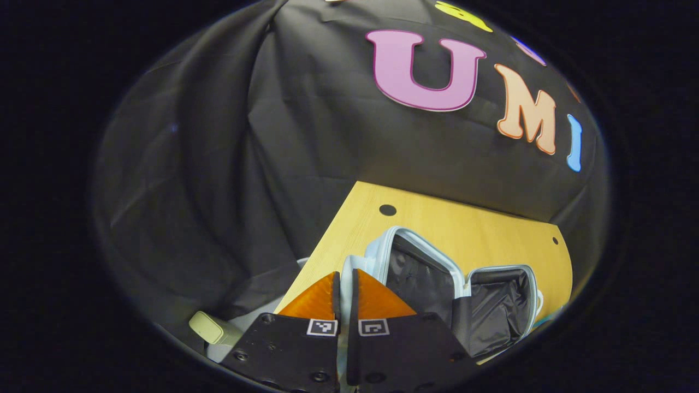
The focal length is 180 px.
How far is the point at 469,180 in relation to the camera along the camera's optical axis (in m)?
0.468

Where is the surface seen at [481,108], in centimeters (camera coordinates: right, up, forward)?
(35.5, 28.2, 30.4)

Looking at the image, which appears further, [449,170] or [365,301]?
[449,170]

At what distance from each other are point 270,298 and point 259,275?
21.1 cm

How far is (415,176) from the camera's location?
53.6cm

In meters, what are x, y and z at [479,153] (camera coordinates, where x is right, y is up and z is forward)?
(0.384, 0.159, 0.396)

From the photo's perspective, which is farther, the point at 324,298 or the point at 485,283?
the point at 485,283

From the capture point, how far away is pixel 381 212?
501 millimetres

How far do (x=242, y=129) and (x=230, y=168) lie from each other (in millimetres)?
150

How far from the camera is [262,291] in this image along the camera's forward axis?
679mm

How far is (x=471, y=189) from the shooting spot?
0.486 metres

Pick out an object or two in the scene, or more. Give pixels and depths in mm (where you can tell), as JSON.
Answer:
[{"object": "wooden table", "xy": [436, 218], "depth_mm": 479}, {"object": "light blue suitcase", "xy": [418, 273]}]

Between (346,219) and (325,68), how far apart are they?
0.498m

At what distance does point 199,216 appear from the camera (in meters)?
0.383

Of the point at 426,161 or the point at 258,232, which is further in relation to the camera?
the point at 258,232

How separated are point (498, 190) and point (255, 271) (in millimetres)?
1031

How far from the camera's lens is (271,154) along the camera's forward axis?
1.807ft

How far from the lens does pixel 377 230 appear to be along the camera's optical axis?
1.457ft
